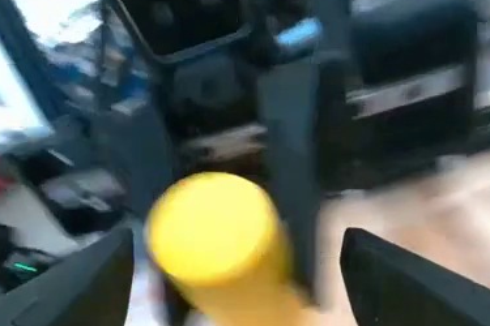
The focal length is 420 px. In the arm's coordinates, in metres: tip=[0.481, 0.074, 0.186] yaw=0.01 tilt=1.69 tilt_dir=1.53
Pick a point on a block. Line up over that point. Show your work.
Block: at (221, 256)
Spot straight below the gripper: (241, 249)
Error right in the image: about -0.004 m
Error up in the image: about -0.013 m
Image right, in the arm's axes = (cos(yaw), sin(yaw)) = (cos(0.01), sin(0.01)) = (1.000, 0.010)
Image up, in the arm's axes = (-sin(yaw), cos(yaw)) = (-0.010, 1.000)
Move = error right * image right + error up * image up = -0.004 * (1.000, 0.010) + (-0.013) * (-0.010, 1.000) = (-0.004, -0.013) m
New position = tip + move = (0.481, 0.074) + (-0.004, -0.013) = (0.477, 0.061) m
Distance to move = sqrt((-0.004)^2 + (-0.013)^2) = 0.014 m
Already lined up (within 0.02 m)? 0.014 < 0.02, so yes
